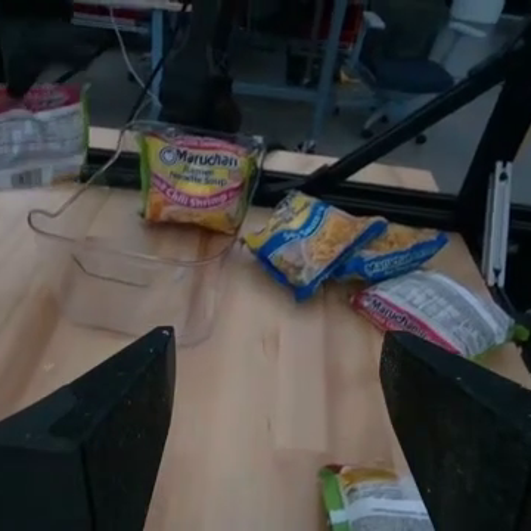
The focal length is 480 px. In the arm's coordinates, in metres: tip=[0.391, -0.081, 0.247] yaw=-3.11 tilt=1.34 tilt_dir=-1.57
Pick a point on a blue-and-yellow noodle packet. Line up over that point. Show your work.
Blue-and-yellow noodle packet: pixel (394, 255)
Where the gripper would land: below the picture
Error right in the picture ≈ 0.174 m
Error up in the picture ≈ 0.359 m
Picture right, in the arm's axes = (cos(yaw), sin(yaw)) = (cos(-3.11), sin(-3.11)) = (-1.000, -0.032)
Picture up, in the arm's axes = (-sin(yaw), cos(yaw)) = (0.032, -1.000)
Move = error right × picture right + error up × picture up = 0.174 × (-1.000, -0.032) + 0.359 × (0.032, -1.000) = (-0.163, -0.365) m
New position = tip + move = (0.391, -0.081) + (-0.163, -0.365) = (0.228, -0.446) m
Distance to move = √((-0.163)² + (-0.365)²) = 0.400 m
Lined up before the move (within 0.02 m)? 0.400 ≥ 0.02, so no
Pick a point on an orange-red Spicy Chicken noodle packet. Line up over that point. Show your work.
Orange-red Spicy Chicken noodle packet: pixel (198, 168)
Where the gripper would land: below the picture
Error right in the picture ≈ -0.046 m
Error up in the picture ≈ 0.414 m
Picture right, in the arm's axes = (cos(yaw), sin(yaw)) = (cos(-3.11), sin(-3.11)) = (-1.000, -0.032)
Picture up, in the arm's axes = (-sin(yaw), cos(yaw)) = (0.032, -1.000)
Move = error right × picture right + error up × picture up = -0.046 × (-1.000, -0.032) + 0.414 × (0.032, -1.000) = (0.059, -0.413) m
New position = tip + move = (0.391, -0.081) + (0.059, -0.413) = (0.450, -0.494) m
Distance to move = √(0.059² + (-0.413)²) = 0.417 m
Lined up before the move (within 0.02 m)? 0.417 ≥ 0.02, so no
